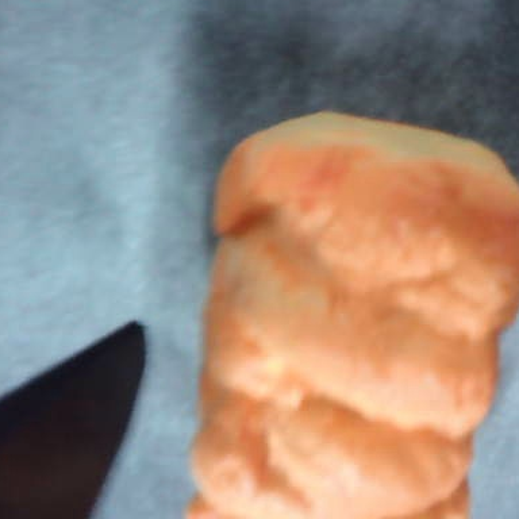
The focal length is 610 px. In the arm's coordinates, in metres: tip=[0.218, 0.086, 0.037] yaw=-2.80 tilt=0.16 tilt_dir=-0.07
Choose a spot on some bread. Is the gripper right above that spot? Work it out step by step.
Bread: at (366, 330)
Spot straight below the gripper: (348, 339)
Gap right in the picture ≈ 0.006 m
Gap up in the picture ≈ 0.019 m
Picture right, in the arm's axes = (cos(yaw), sin(yaw)) = (cos(-2.80), sin(-2.80)) = (-0.942, -0.335)
Picture up, in the arm's axes = (-sin(yaw), cos(yaw)) = (0.335, -0.942)
Move = gap right · picture right + gap up · picture up = 0.006 · (-0.942, -0.335) + 0.019 · (0.335, -0.942) = (0.001, -0.020) m
Target = tip + move = (0.218, 0.086) + (0.001, -0.020) = (0.219, 0.066) m
Distance to move = √(0.001² + (-0.020)²) = 0.02002 m
Lined up (within 0.02 m)? 0.02002 ≥ 0.02, so no
